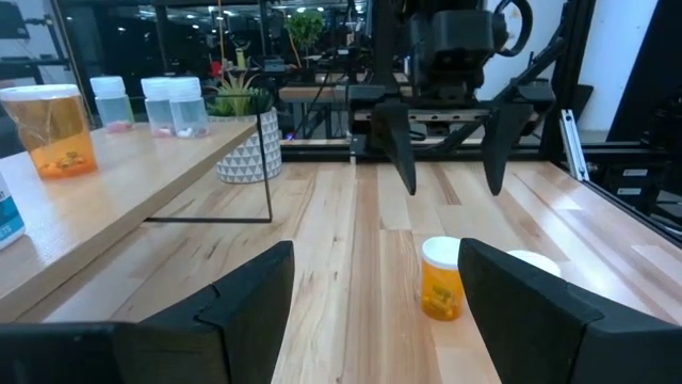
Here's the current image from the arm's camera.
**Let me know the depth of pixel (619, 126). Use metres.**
2.707 m.

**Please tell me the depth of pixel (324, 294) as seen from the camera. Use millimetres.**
357 mm.

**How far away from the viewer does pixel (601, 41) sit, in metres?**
3.252 m.

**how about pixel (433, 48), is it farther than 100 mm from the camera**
Yes.

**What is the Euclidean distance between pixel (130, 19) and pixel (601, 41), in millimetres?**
4478 mm.

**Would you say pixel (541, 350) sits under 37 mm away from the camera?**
No.

